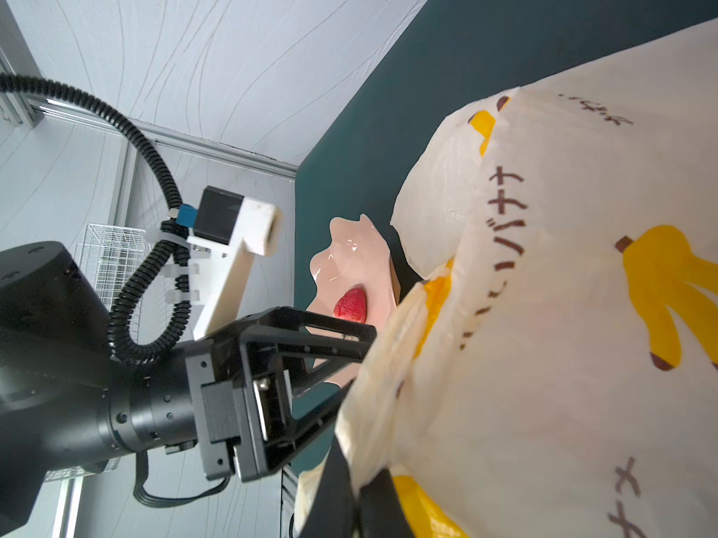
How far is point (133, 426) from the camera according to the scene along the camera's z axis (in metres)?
0.172

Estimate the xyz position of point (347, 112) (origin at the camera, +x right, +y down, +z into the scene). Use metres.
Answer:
(-0.026, -0.320, 0.649)

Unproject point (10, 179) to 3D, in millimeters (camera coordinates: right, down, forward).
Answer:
(-666, -161, 555)

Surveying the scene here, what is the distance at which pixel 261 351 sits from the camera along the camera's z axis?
162 mm

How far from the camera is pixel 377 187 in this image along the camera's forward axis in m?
0.521

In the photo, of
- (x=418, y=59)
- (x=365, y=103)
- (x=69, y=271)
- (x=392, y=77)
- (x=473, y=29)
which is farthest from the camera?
(x=365, y=103)

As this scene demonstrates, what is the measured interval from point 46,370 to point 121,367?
0.105ft

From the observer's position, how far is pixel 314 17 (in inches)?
18.98

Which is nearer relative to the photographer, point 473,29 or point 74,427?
point 74,427

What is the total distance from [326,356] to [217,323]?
0.068 metres

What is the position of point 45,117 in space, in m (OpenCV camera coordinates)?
(-0.650, -0.294, 0.600)

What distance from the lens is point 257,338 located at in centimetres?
15.9

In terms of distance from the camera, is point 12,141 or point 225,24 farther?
point 12,141

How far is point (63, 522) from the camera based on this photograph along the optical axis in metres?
0.517

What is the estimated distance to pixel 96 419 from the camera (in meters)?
0.170

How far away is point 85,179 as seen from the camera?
61.5 cm

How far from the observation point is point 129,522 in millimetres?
564

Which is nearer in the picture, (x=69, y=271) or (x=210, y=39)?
(x=69, y=271)

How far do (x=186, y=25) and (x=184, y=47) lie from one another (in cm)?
4.4

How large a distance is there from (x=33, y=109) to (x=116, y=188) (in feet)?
0.662

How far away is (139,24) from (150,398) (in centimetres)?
58.3

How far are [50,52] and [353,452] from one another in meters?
0.802

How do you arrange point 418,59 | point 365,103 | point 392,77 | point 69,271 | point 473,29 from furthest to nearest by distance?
point 365,103 > point 392,77 > point 418,59 > point 473,29 > point 69,271
